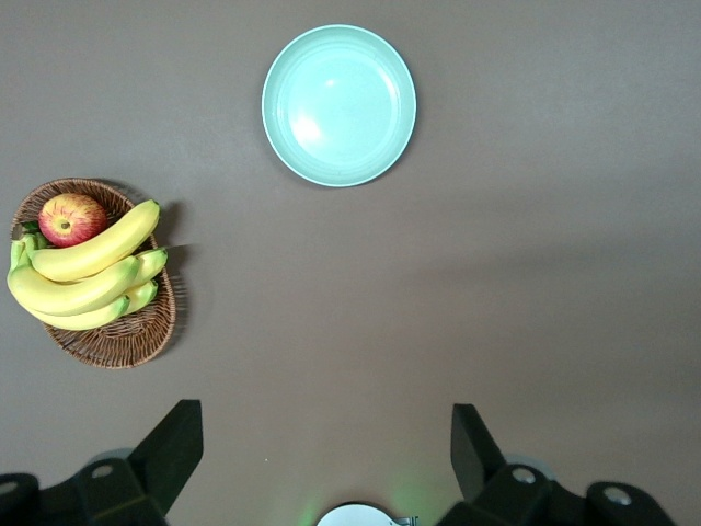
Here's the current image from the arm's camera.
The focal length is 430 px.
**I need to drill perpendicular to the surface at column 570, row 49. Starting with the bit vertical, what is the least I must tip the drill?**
~0 degrees

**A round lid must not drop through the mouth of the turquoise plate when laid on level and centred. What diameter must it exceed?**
~18.8 cm

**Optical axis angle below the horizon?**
~77 degrees

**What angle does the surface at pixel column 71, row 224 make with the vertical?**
~81 degrees

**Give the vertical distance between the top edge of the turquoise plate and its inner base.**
~1.9 cm

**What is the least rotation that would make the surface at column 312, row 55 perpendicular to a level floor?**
~72 degrees

